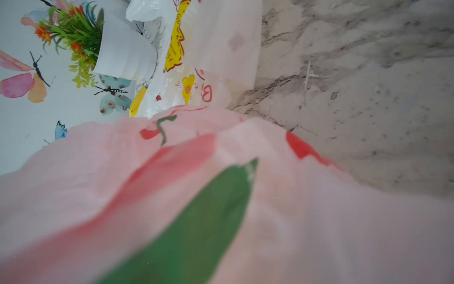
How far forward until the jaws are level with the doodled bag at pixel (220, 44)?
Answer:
12 cm
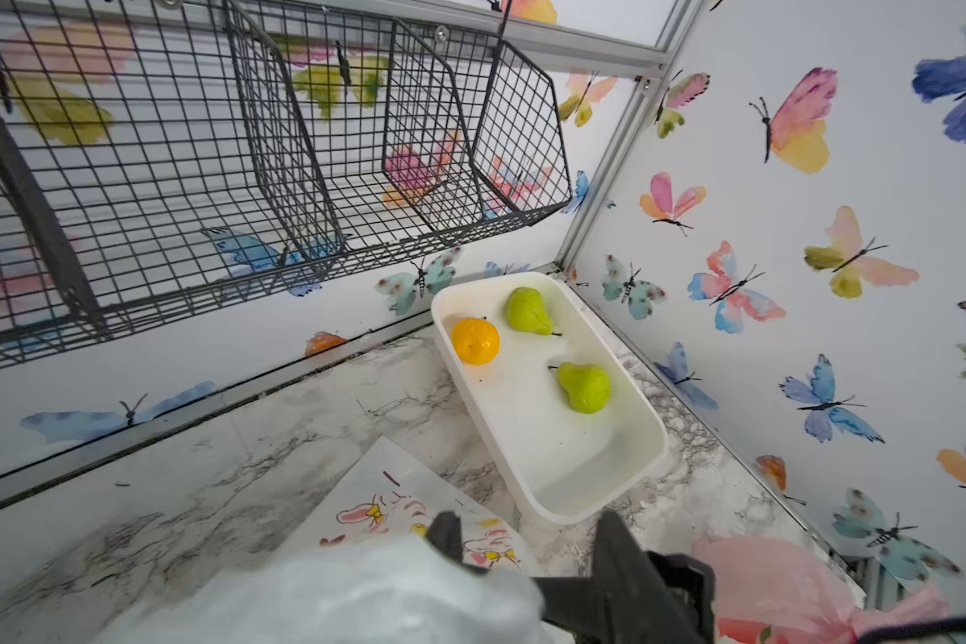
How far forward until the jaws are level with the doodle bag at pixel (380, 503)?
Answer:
23 cm
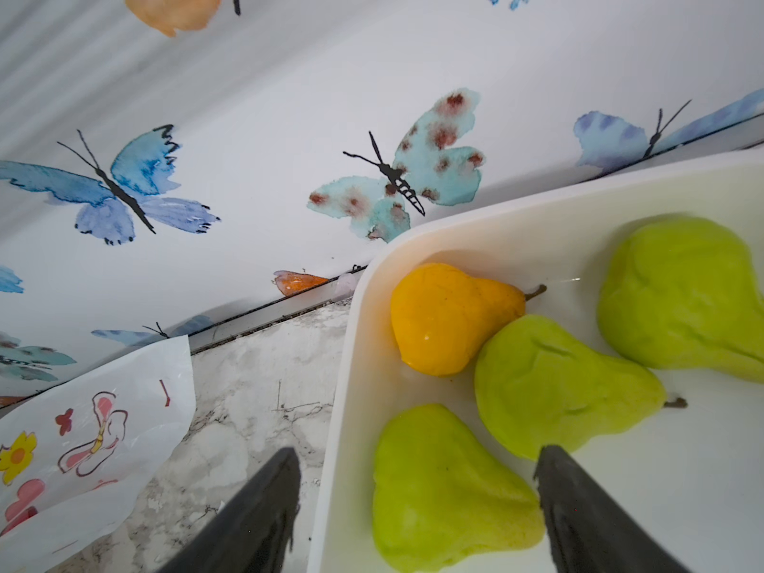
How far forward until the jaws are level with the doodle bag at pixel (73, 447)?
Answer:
13 cm
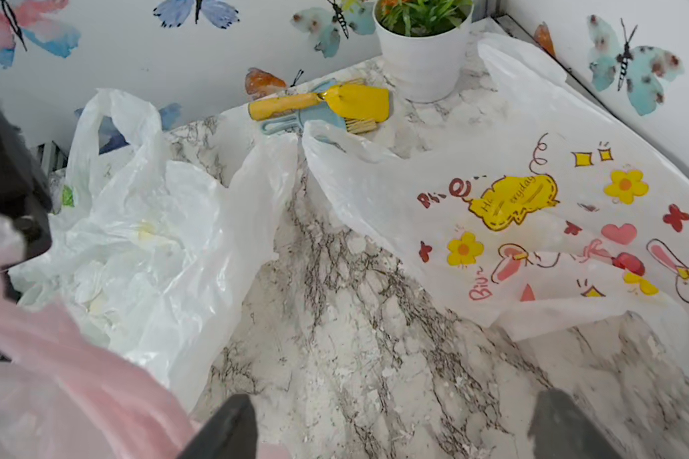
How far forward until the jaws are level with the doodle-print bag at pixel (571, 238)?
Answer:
27 cm
